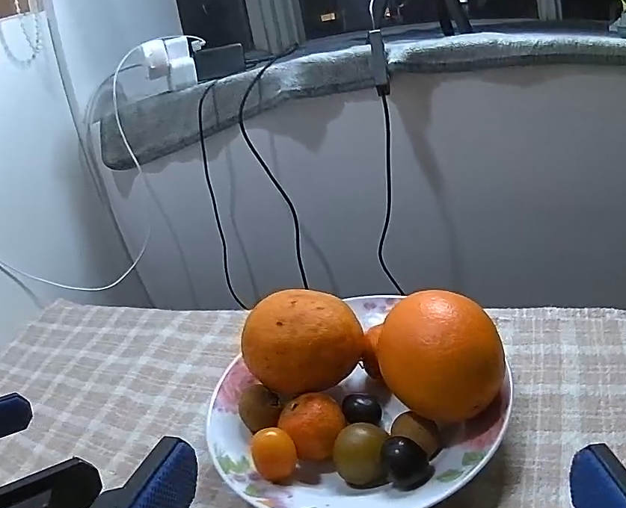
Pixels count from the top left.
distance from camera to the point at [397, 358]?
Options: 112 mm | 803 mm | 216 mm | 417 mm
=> 216 mm
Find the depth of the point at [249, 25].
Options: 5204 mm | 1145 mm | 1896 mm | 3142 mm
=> 1145 mm
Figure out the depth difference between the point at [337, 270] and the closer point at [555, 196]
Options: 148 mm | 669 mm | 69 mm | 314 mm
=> 148 mm
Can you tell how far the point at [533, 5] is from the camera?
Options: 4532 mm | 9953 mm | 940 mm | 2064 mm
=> 940 mm
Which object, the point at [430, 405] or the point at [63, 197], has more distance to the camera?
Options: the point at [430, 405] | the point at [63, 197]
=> the point at [63, 197]
